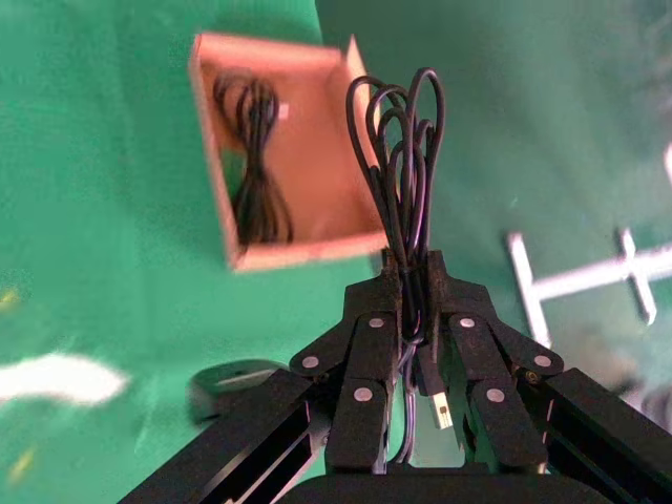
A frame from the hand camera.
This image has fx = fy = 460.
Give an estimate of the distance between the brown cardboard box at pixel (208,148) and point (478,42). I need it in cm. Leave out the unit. 214.4
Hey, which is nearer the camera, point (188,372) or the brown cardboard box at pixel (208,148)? point (188,372)
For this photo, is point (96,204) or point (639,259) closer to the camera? point (96,204)
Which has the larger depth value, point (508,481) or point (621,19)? point (621,19)
